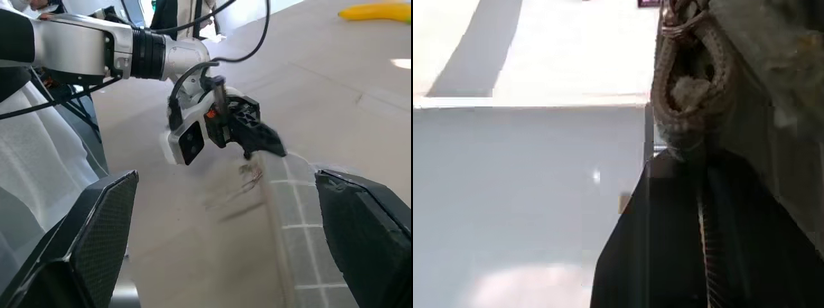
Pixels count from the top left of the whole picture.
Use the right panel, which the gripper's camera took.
So how far away from us is point <771, 65> in this picture, in cm? Answer: 7.3cm
How far from the camera would you say point <766, 3> is, in cm? Answer: 7.7cm
Point <684, 71>: less than 3.8cm from camera? Answer: No
I want to know how far point <739, 154> is from the camera. Give it in cm. Answer: 8.4cm
distance camera point <656, 94>
Give it in cm. Answer: 8.1cm
How long would a straight line from point <676, 216> to point <766, 3> be, in cm? Answer: 4.2cm
Report the depth value at point <735, 273>. Give it in cm. Answer: 6.4cm
I'd like the distance from the camera to point <676, 216>. Give it in cm. Answer: 7.1cm
